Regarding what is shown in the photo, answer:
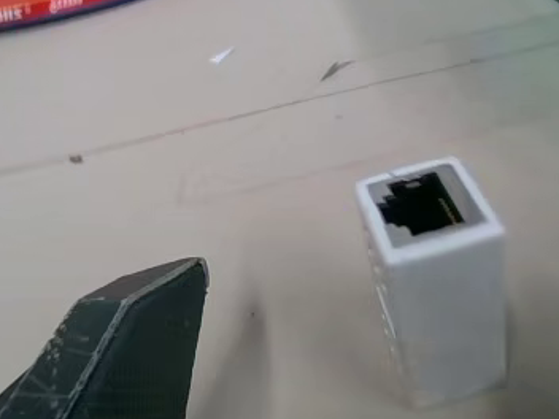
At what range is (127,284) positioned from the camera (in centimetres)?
8.7

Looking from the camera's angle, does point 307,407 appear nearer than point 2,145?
Yes

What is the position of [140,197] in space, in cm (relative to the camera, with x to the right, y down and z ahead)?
(-3.6, -0.3, 17.1)

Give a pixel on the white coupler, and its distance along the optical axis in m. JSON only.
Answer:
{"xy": [432, 281], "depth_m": 0.084}

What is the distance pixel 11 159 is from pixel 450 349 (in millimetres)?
162

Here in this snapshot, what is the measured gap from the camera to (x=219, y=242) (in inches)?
5.73

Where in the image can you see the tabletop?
(100, 221)

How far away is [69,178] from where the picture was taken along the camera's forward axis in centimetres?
19.0

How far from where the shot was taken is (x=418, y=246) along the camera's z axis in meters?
0.082

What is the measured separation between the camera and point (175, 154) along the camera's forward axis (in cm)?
18.6

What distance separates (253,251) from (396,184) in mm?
52

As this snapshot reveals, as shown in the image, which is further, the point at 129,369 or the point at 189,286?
the point at 189,286

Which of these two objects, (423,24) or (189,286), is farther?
(423,24)

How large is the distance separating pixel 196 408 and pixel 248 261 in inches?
1.47

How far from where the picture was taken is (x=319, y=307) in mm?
119

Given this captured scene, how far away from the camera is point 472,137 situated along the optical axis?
0.507 ft

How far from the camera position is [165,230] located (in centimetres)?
15.5

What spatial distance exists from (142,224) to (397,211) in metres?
0.085

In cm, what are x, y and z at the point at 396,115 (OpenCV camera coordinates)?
(3.3, -2.6, 17.3)
